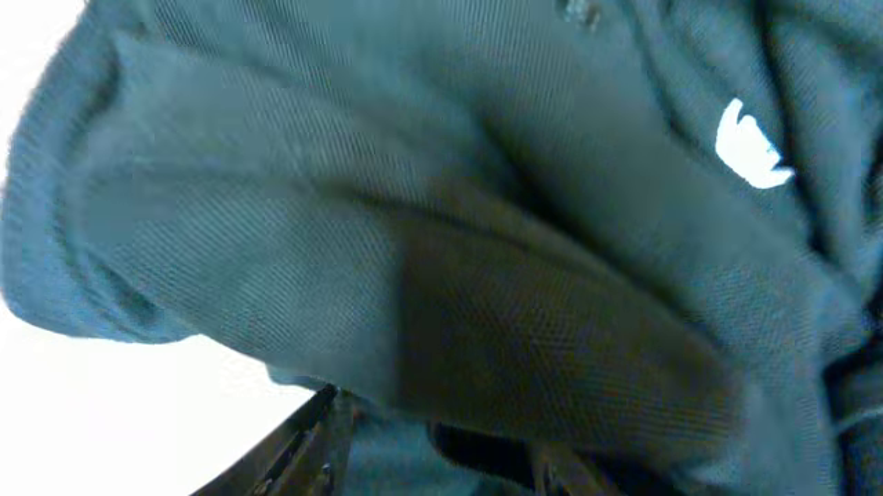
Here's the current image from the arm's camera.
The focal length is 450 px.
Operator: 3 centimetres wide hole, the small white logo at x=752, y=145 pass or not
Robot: Yes
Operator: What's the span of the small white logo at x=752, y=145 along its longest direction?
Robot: 2 centimetres
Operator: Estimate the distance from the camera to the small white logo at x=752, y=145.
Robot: 10 centimetres
